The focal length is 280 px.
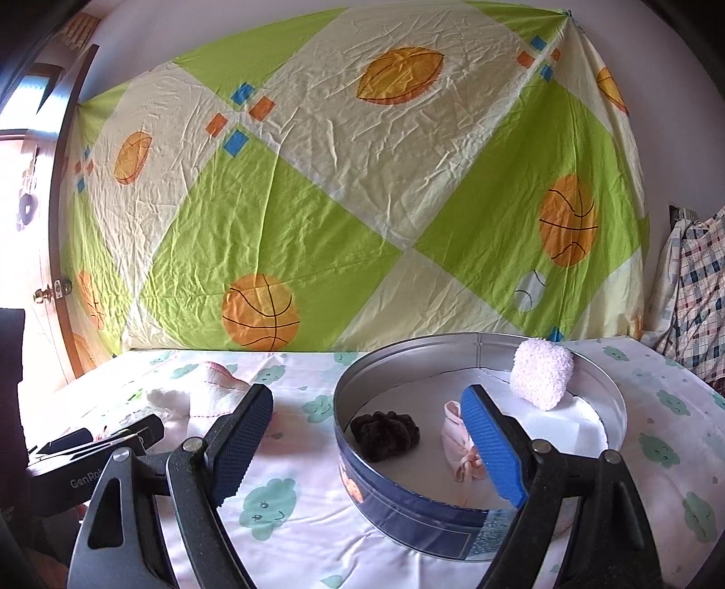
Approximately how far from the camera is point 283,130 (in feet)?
1.159

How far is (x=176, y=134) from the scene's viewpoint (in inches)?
14.03

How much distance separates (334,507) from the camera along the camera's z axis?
0.177m

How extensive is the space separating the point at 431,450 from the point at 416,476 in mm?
35

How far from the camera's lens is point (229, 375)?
1.017 feet

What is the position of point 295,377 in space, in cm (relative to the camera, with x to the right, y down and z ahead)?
(-10.7, 9.9, 40.6)

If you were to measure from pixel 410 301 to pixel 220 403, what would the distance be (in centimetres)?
31.6

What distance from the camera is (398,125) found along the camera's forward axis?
1.127ft

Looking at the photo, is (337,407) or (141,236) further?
(141,236)

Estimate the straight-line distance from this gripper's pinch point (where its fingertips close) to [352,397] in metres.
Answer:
0.162

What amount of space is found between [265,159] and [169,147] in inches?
9.19

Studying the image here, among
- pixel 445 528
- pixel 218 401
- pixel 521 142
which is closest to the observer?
pixel 445 528

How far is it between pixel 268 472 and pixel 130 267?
0.534m

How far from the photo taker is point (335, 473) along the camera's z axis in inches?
8.48

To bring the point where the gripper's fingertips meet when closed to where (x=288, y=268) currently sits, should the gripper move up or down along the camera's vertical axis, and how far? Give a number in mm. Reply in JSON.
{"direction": "up", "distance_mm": 104}

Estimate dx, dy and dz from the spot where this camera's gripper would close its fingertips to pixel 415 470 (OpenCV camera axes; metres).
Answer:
(0.041, 0.098, 0.077)

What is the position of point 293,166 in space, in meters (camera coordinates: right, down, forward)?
(-0.109, -0.221, 0.369)

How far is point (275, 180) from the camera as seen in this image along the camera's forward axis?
37.7 centimetres

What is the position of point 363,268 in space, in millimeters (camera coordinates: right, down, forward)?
(-4, -65, 416)

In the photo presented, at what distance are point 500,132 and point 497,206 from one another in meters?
0.124

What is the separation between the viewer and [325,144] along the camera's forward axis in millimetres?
358

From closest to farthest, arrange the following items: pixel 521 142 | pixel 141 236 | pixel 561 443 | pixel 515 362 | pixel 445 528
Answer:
pixel 445 528
pixel 561 443
pixel 515 362
pixel 521 142
pixel 141 236

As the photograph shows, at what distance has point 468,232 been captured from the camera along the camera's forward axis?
0.401 metres

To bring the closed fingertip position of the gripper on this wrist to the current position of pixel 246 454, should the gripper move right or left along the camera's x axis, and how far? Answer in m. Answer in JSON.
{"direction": "left", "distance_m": 0.043}

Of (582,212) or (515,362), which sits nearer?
(515,362)

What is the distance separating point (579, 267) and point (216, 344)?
0.693 m

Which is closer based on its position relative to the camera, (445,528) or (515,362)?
(445,528)
